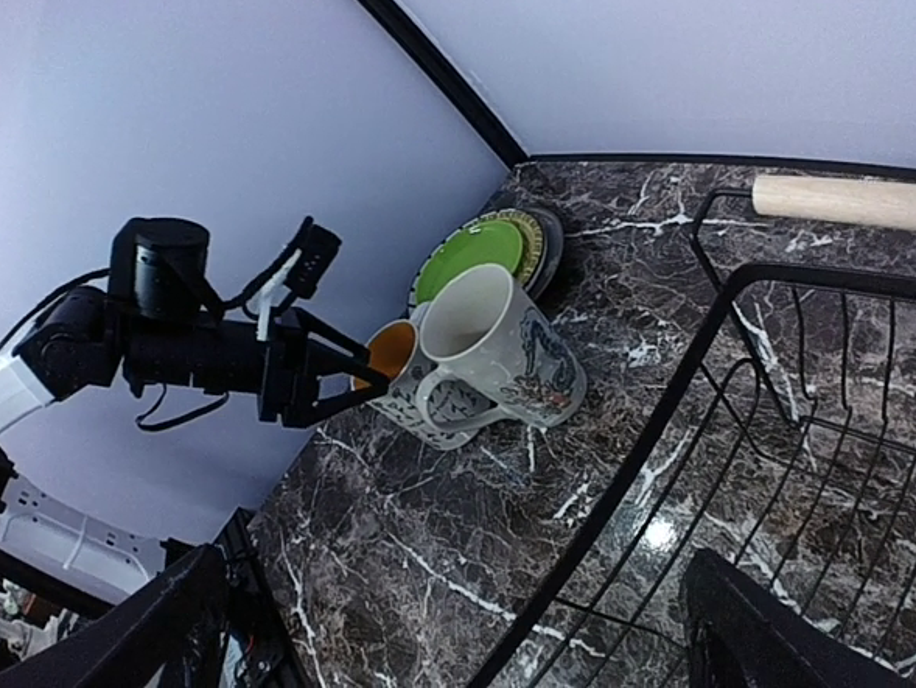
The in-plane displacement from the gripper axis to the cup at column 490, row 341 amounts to 2.5 centimetres to the right and 9.5 centimetres down.
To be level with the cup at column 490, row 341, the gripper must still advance 27.7 centimetres.
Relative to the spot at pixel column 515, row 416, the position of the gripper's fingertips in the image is lower.
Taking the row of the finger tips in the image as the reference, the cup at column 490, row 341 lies above it.
